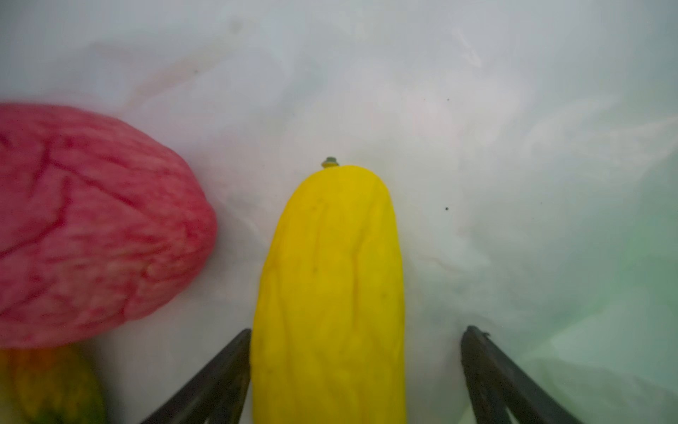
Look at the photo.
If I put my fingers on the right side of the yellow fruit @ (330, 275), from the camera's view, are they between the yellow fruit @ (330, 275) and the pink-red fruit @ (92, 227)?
no
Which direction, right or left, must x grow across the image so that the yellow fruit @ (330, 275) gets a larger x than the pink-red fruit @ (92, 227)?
right
